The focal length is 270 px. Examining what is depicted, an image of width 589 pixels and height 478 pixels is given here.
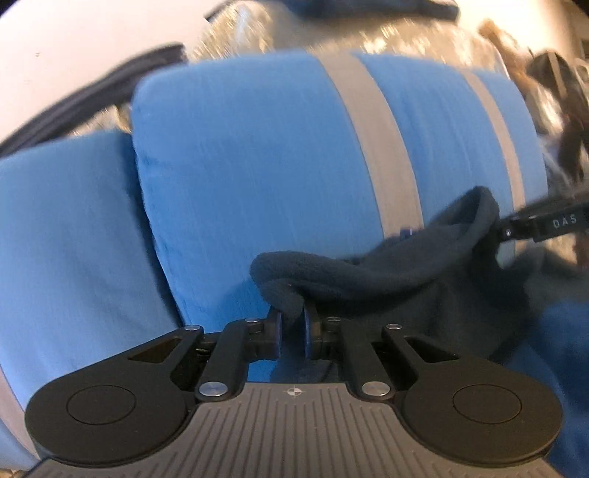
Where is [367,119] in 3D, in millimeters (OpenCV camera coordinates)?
(62, -111, 214)

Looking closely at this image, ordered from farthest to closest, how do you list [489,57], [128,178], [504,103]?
[489,57], [504,103], [128,178]

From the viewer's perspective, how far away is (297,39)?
27.5cm

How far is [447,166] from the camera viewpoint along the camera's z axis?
0.233 m

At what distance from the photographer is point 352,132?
21.2cm

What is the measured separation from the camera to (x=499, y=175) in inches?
10.12

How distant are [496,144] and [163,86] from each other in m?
0.376

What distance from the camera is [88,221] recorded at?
16.9cm

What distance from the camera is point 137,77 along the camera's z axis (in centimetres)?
23.5

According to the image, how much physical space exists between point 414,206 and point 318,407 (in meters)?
0.207

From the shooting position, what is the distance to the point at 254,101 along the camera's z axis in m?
0.201

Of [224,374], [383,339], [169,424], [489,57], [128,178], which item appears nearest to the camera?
[169,424]

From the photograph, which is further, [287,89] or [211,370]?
[287,89]

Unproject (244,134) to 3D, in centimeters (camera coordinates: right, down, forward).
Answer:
(-4.0, -8.8, 19.9)

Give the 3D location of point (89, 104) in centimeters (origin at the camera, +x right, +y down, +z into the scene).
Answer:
(-24.1, -16.7, 21.7)

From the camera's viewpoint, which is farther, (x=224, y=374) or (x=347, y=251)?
(x=347, y=251)

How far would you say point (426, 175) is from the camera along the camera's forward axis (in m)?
0.226

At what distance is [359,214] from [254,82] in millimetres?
146

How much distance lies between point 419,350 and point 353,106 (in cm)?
20.4

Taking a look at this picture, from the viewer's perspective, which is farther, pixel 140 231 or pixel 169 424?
pixel 140 231

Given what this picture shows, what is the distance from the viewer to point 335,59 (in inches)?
8.60

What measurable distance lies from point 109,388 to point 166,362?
2.0cm

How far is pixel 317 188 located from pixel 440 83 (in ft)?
0.686
